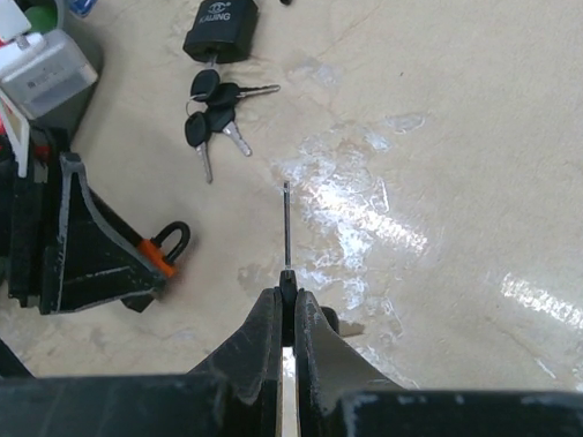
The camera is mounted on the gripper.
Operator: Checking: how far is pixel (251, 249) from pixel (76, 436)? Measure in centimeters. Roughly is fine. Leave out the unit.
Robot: 30
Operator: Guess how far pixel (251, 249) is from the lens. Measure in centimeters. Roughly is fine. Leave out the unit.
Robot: 33
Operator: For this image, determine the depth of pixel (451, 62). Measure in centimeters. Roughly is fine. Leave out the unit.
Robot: 30
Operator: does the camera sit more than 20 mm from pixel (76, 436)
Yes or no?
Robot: Yes.
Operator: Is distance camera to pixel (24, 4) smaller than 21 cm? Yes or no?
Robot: No.
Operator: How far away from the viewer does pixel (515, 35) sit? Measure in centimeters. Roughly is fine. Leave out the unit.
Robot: 29
